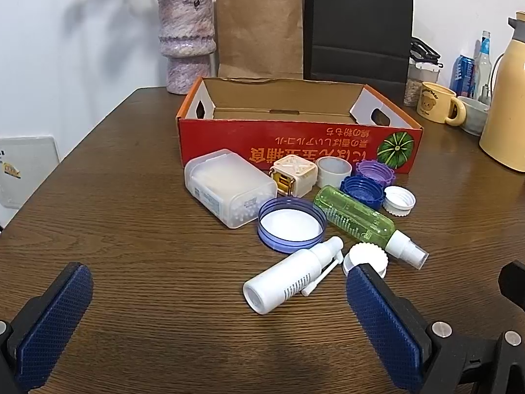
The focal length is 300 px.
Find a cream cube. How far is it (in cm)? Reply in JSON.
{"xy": [294, 175], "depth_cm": 31.1}
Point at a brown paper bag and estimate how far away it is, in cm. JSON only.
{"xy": [260, 31], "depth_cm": 63.0}
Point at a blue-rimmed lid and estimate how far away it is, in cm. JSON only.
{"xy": [290, 227], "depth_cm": 28.3}
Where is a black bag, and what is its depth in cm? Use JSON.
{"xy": [358, 28], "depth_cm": 55.9}
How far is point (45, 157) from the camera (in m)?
0.922
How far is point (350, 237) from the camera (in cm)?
27.2
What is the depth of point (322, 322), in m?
0.195
